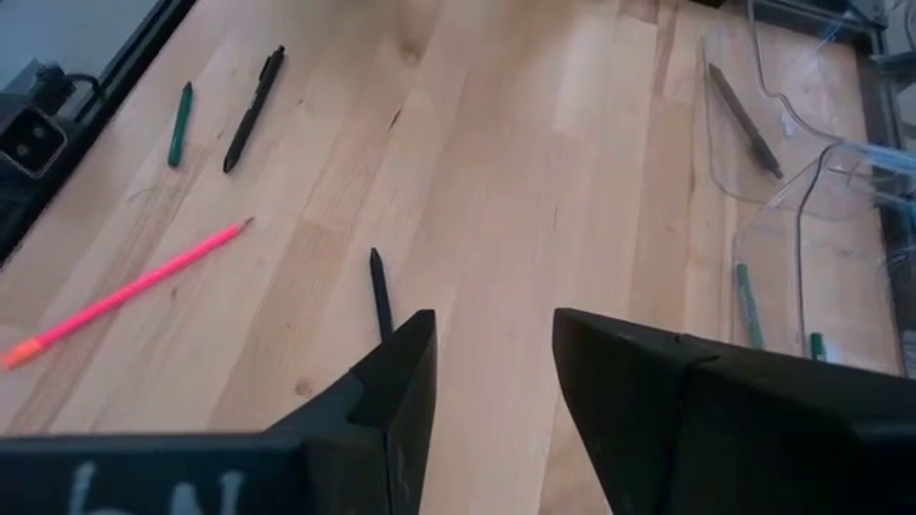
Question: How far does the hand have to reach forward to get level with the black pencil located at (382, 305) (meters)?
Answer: Roughly 0.226 meters

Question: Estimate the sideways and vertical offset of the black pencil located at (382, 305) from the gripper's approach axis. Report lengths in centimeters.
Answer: Left 7.0 centimeters; down 10.6 centimeters

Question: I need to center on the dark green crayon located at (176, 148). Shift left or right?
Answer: Left

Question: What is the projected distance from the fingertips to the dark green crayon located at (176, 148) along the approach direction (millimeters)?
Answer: Roughly 303 millimeters

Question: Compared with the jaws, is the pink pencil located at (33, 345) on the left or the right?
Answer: Left

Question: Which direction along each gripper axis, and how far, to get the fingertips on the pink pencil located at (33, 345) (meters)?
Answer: Left 0.306 meters; down 0.114 meters; forward 0.180 meters

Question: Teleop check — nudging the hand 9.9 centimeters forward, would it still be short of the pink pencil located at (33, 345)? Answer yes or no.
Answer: Yes

